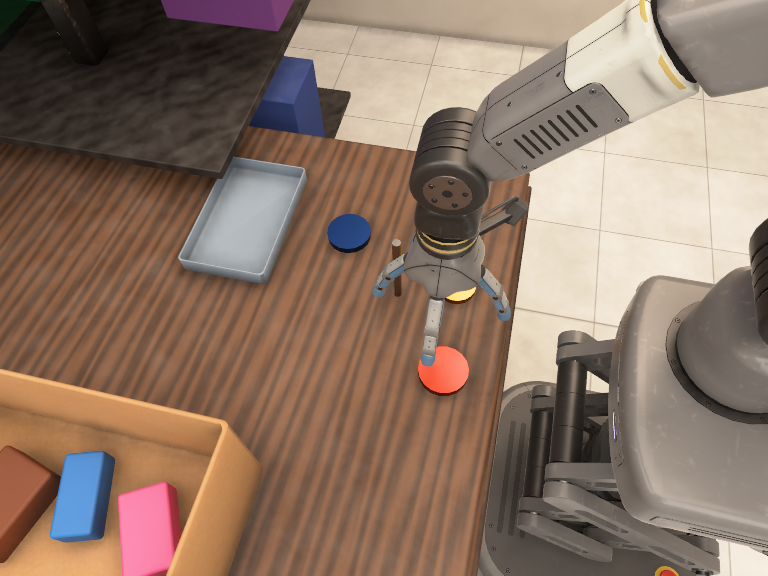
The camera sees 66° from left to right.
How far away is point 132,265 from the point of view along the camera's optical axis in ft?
3.06

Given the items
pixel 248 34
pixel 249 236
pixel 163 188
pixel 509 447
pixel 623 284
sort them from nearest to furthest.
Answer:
pixel 249 236 < pixel 163 188 < pixel 248 34 < pixel 509 447 < pixel 623 284

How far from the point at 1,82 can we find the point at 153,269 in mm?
482

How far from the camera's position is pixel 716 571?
941 millimetres

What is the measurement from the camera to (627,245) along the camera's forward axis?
1.79 meters

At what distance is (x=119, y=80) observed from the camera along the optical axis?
104.4 centimetres

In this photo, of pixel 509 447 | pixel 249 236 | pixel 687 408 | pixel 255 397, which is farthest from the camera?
pixel 509 447

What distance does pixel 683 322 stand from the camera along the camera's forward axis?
2.101ft

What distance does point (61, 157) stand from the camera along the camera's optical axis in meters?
1.06

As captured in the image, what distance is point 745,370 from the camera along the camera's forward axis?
0.54 m

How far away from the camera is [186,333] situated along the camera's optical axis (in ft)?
2.85

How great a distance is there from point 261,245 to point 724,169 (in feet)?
5.50

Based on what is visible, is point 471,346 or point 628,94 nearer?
point 628,94

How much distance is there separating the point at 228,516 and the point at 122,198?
0.60 metres

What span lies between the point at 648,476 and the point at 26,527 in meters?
0.71

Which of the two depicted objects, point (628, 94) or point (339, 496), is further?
point (339, 496)

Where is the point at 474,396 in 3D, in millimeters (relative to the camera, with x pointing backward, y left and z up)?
(-803, -124, -148)

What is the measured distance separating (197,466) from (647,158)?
1779 millimetres

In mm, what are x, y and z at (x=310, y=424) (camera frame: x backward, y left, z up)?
(-790, 99, -183)

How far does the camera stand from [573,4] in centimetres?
210.5

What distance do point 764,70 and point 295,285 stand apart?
687mm

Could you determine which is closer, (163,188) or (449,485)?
(449,485)

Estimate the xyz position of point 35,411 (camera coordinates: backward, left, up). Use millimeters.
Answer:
(-785, 465, -165)
